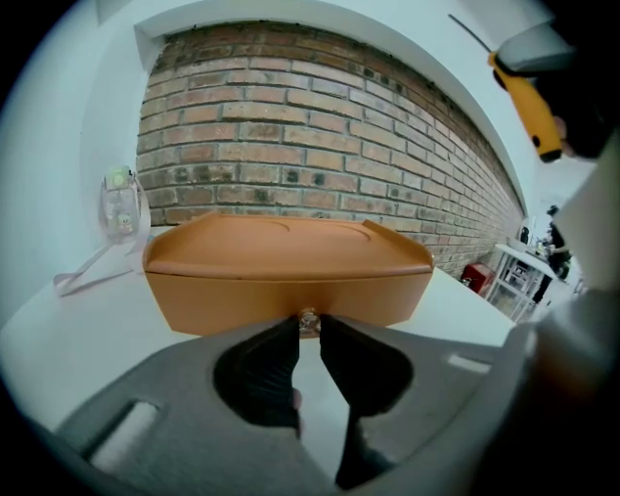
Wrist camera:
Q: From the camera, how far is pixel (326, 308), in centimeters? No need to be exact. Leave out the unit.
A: 11
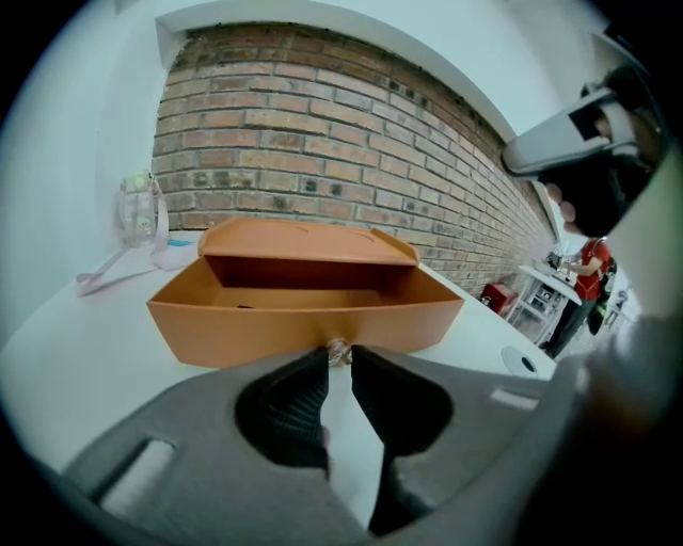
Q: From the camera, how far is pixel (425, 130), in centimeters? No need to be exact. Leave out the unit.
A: 44
